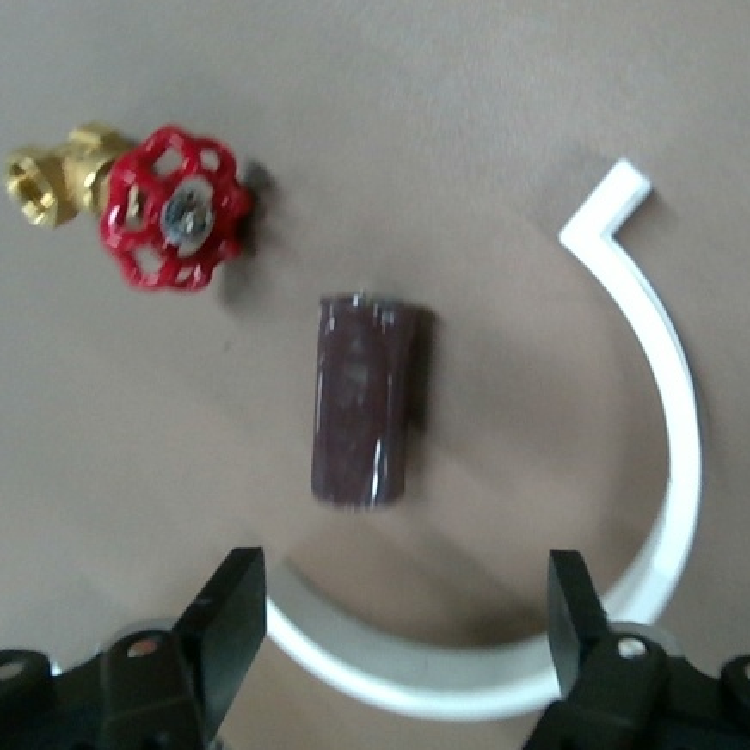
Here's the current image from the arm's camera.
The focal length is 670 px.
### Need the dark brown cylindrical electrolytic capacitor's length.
About 0.063 m.

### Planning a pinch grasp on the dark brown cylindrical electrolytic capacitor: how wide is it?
Looks like 0.028 m.

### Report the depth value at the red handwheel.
Roughly 0.190 m from the viewpoint.

